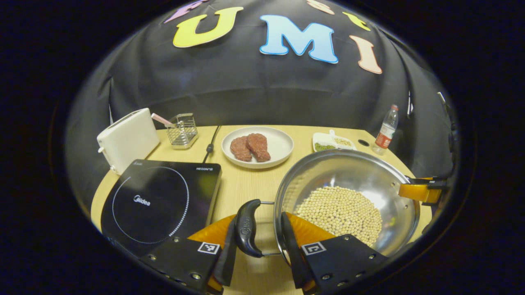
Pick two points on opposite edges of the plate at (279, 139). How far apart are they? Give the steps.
Actual size ≈ 21.5 cm
Opposite edges: (222, 147), (293, 147)
Size in the image = 293 − 222 = 71 px
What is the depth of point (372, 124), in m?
0.594
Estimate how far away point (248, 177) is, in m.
0.308
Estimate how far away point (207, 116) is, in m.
0.547
